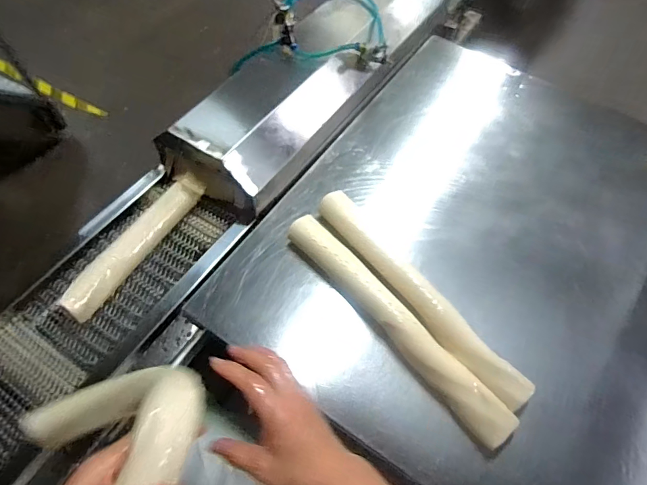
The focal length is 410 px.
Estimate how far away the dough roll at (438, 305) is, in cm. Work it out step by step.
Edges: (322, 197), (525, 404)
Physical size ≈ 40.9 cm
Size in pixels = √((525 − 322)² + (404 − 197)²) = 290 px
Distance = focal length × physical size ÷ size in pixels = 410 × 40.9 ÷ 290 = 57.8 cm
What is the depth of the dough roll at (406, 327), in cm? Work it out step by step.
Edges: (291, 224), (506, 441)
Physical size ≈ 41.6 cm
Size in pixels = √((506 − 291)² + (441 − 224)²) = 305 px
Distance = focal length × physical size ÷ size in pixels = 410 × 41.6 ÷ 305 = 55.9 cm
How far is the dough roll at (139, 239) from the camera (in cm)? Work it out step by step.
Edges: (197, 179), (68, 314)
Physical size ≈ 27.6 cm
Size in pixels = √((197 − 68)² + (314 − 179)²) = 187 px
Distance = focal length × physical size ÷ size in pixels = 410 × 27.6 ÷ 187 = 60.5 cm
